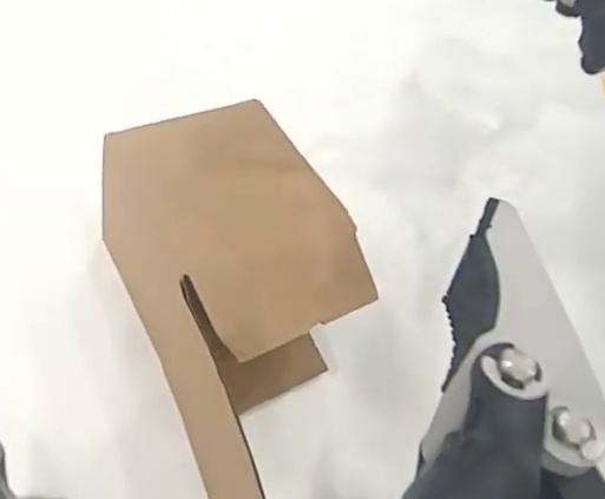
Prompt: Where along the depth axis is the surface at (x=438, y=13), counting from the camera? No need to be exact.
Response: 21 inches

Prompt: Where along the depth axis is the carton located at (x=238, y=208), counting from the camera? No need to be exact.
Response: 9 inches

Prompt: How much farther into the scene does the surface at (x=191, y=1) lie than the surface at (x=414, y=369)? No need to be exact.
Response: 5 inches

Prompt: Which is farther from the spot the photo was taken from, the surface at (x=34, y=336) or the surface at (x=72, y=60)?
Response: The surface at (x=72, y=60)

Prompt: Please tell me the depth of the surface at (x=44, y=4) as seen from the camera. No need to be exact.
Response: 16 inches

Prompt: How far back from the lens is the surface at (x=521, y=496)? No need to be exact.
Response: 3 inches

